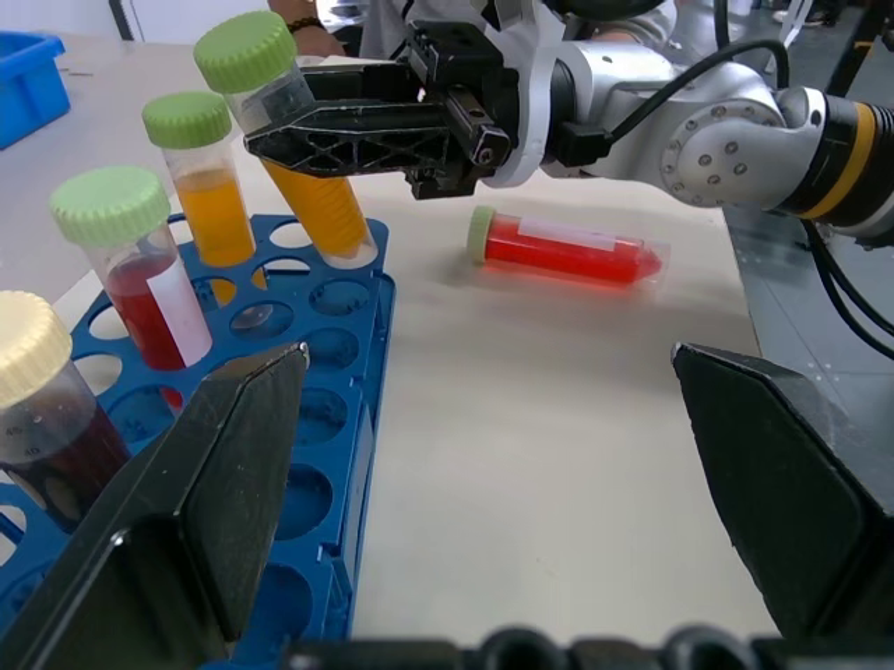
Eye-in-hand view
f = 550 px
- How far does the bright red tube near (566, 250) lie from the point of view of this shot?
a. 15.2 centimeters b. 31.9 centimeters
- b
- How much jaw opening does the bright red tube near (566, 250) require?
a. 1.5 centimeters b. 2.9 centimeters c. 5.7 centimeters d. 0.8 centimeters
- b
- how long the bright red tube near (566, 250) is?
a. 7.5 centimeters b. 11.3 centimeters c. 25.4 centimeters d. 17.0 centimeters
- b
